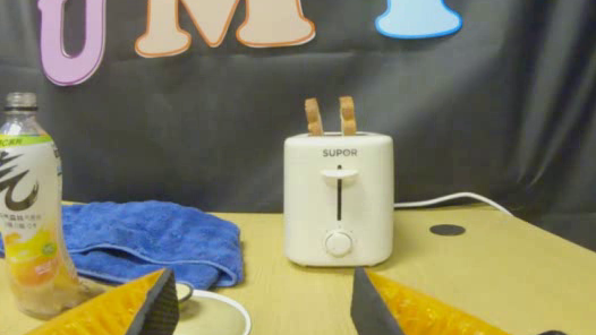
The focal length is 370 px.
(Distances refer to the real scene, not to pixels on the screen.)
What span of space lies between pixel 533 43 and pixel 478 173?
1.170 feet

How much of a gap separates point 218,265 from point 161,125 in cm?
48.9

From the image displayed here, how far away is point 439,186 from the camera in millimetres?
734

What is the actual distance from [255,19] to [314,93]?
0.220 metres

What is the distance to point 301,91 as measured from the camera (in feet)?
2.427

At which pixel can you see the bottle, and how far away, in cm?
(26, 208), 23.7 cm

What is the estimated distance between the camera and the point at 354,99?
740 millimetres

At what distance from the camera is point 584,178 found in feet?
2.251

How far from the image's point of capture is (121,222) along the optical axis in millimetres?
439

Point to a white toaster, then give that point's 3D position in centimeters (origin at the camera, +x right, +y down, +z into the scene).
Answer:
(339, 198), at (4.9, 4.2, 42.2)

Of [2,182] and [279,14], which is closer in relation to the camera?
[2,182]

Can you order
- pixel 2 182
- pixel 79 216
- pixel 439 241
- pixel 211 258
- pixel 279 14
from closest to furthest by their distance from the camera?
pixel 2 182, pixel 211 258, pixel 79 216, pixel 439 241, pixel 279 14

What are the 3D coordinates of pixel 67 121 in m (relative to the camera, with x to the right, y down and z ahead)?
(-0.581, -0.118, 0.777)

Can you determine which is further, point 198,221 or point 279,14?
point 279,14

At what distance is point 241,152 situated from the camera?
0.769m

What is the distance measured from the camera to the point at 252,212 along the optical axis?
2.615 ft

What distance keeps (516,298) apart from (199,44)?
75.6cm

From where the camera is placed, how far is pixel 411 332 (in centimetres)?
10.4

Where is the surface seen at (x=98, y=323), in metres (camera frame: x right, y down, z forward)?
(-0.064, 0.061, 0.098)
